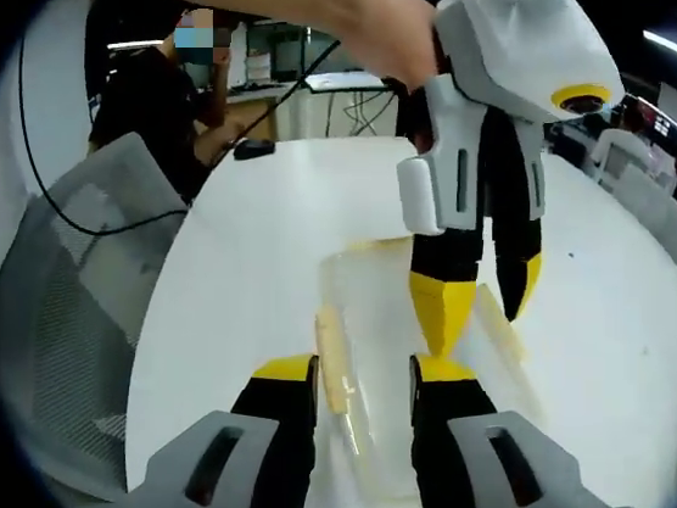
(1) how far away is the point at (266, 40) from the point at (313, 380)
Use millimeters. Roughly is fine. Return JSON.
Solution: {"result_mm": 5225}
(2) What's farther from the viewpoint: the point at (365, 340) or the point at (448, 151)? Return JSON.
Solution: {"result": "point at (365, 340)"}
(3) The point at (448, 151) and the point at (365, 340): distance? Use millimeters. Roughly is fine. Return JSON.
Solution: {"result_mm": 171}
